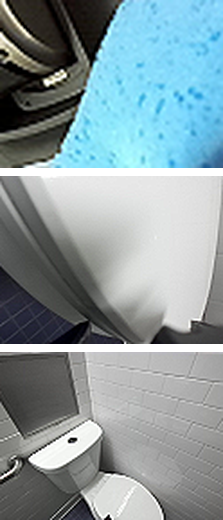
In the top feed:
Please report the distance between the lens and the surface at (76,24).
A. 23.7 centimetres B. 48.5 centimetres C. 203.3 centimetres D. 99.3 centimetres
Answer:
A
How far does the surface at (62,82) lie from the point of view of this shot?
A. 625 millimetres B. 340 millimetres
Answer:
B
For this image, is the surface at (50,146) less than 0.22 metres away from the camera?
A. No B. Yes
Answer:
A
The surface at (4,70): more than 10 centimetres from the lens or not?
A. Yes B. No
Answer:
A
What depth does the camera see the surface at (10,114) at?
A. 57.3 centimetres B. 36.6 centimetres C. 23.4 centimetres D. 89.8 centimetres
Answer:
B
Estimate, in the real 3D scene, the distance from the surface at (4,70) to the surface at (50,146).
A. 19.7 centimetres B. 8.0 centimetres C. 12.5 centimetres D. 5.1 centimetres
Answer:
C
